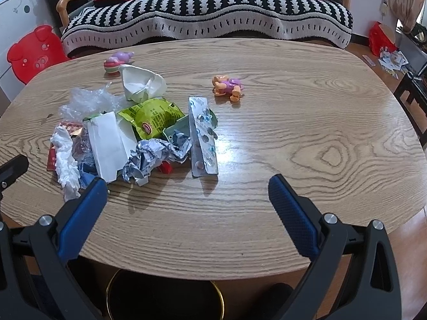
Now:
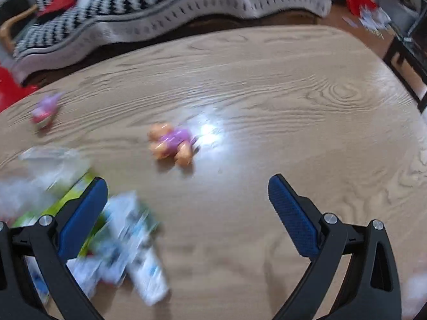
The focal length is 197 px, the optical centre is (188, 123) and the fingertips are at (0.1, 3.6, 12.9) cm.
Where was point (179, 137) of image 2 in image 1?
[233, 83]
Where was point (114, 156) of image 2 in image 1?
[182, 92]
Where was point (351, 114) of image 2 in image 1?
[346, 97]
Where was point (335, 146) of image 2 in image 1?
[333, 109]
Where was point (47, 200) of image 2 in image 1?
[123, 108]
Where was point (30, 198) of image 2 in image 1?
[107, 105]
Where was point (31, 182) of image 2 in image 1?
[112, 94]
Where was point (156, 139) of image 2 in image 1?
[218, 82]
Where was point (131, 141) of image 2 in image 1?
[195, 85]
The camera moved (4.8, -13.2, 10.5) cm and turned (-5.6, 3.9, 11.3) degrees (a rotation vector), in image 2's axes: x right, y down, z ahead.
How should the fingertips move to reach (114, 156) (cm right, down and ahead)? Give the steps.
Match in image 1: (182, 92)
Lens distortion: small
With the camera's turn undone = (182, 92) rotated by (5.6, -3.9, -11.3) degrees = (160, 75)
Disparity in y = 75 − 156 = -81 px
Pixels from centre = 75 − 123 = -48 px
Depth = (focal length × move down − pixels from centre × move ahead) / disparity = (197 × (-13.2) − (-48) × 10.5) / (-81) = (-2600.4 − (-504)) / (-81) = -2096.4 / (-81) = 25.9 cm
Right of the camera ≈ -10.2 cm
Down from the camera ≈ 4.5 cm
From the fingertips = (right, down, depth) − fingertips = (-10.2, 4.5, 25.9) − (0.1, 3.6, 12.9) = (-10.3, 0.9, 13.0) cm
Would the fingertips close on that exact spot? no
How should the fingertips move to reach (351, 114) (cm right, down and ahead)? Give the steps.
Match in image 1: (346, 97)
Lens distortion: too large to triangulate
Depth ≈ 21.5 cm
Right of the camera ≈ 24.0 cm
Down from the camera ≈ -1.4 cm
From the fingertips = (right, down, depth) − fingertips = (24.0, -1.4, 21.5) − (0.1, 3.6, 12.9) = (23.9, -5.0, 8.6) cm
Would the fingertips close on that exact spot? no
